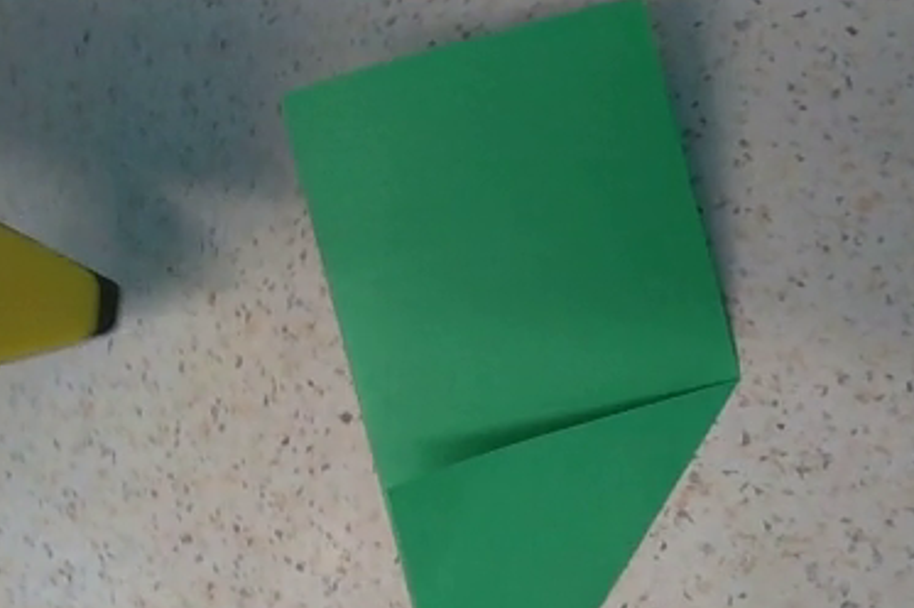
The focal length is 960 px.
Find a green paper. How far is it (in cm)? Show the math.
Pixel: (523, 273)
Opposite edges: (372, 446), (733, 352)
Apparent size = sqrt((733 - 372)^2 + (446 - 352)^2) = 373 px
Real size ≈ 9.3 cm
Depth = focal length * real size / apparent size = 960 * 9.3 / 373 = 23.9 cm
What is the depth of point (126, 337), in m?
0.334
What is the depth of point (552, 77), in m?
0.239
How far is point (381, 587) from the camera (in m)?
0.273
